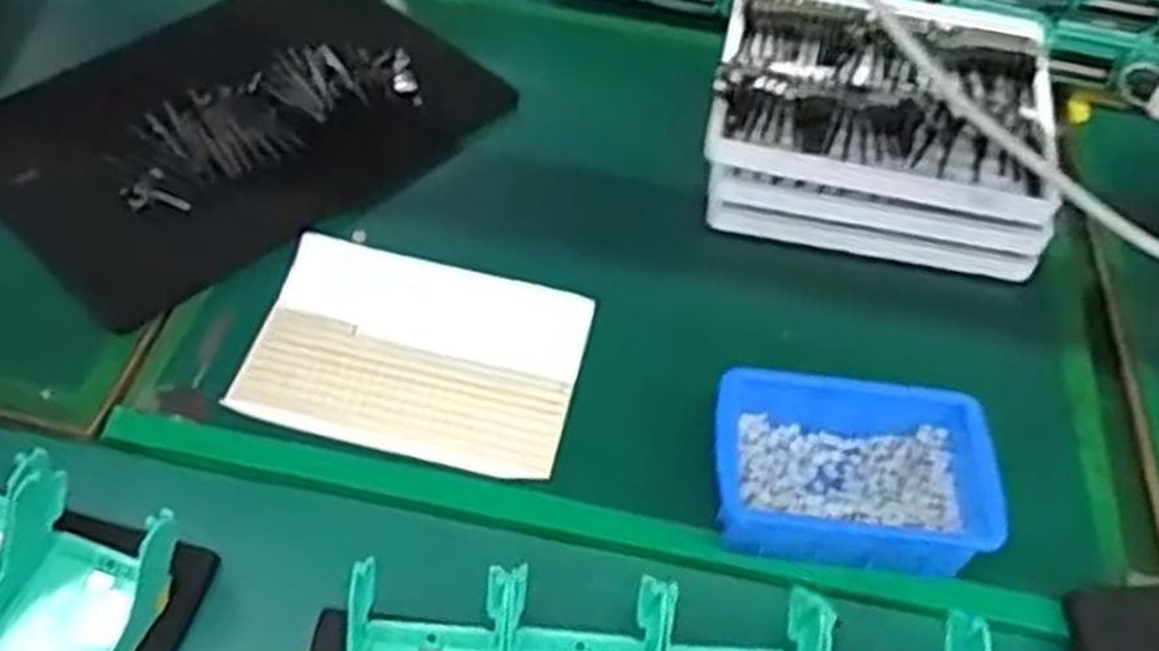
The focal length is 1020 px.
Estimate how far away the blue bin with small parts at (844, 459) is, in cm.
57.3
